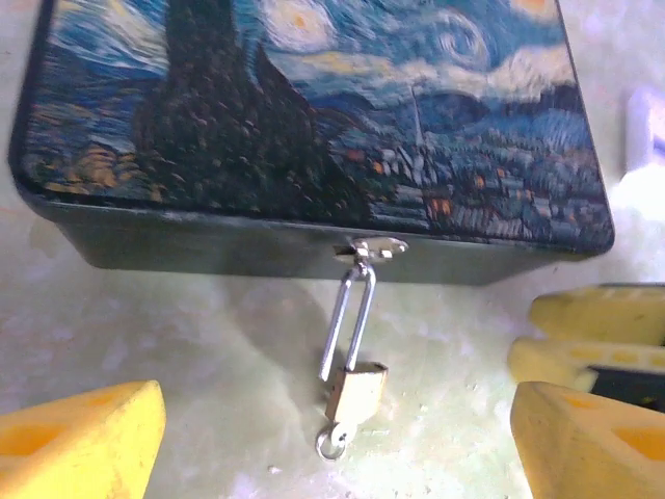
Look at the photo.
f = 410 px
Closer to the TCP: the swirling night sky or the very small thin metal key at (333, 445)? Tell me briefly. That would be the very small thin metal key.
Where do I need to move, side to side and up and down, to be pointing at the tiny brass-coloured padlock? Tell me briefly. Shift it 0.8 cm to the right and 8.2 cm down.
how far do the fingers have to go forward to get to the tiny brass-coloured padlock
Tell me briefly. The tiny brass-coloured padlock: 6.9 cm.
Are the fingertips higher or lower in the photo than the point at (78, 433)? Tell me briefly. In the photo, the fingertips appear higher than the point at (78, 433).
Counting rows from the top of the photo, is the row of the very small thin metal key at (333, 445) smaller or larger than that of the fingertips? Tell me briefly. The row number is larger for the very small thin metal key at (333, 445).
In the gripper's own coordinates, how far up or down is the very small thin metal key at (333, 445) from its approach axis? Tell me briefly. The gripper should go 11.5 cm down.
